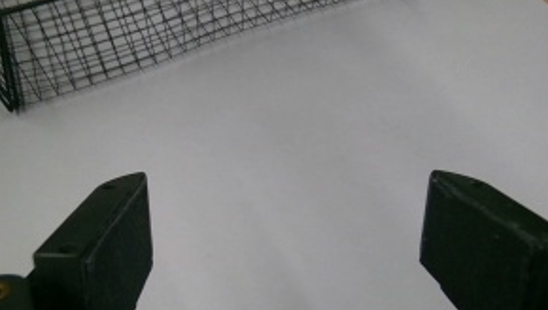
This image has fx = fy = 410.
Any idea how far the basket at [163, 8] is from pixel [6, 241]? Give it in inches. Answer in a sentence.
Answer:
The direct distance between the basket at [163, 8] and pixel [6, 241] works out to 9.2 inches.
Is the basket at [163, 8] further away from the camera than pixel [6, 241]? Answer yes or no.
Answer:
yes
If I'm looking through this camera, how far away is pixel [327, 120]? Give it in inches. Answer in a sentence.
Answer:
Pixel [327, 120] is at a depth of 12.0 inches.
What's the camera depth reading for pixel [450, 225]? Give it in inches. Answer in a sentence.
Answer:
Relative to the camera, pixel [450, 225] sits at a depth of 3.6 inches.
I want to know how far pixel [276, 180] is from the camera. Give it in inches. Answer in a sentence.
Answer:
The photo places pixel [276, 180] at a depth of 10.8 inches.
